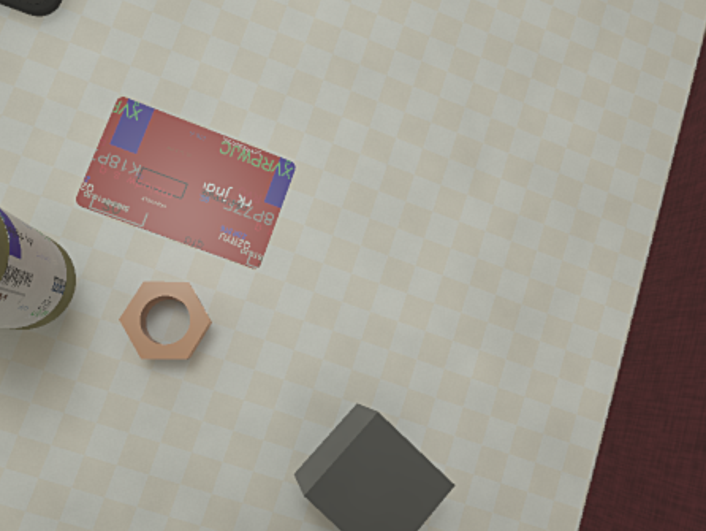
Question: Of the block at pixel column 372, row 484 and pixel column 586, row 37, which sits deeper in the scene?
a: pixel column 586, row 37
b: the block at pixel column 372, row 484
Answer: a

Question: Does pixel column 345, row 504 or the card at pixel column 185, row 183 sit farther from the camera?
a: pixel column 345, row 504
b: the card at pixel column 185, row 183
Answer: b

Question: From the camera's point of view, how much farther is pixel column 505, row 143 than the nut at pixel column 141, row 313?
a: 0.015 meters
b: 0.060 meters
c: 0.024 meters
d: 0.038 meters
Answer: b

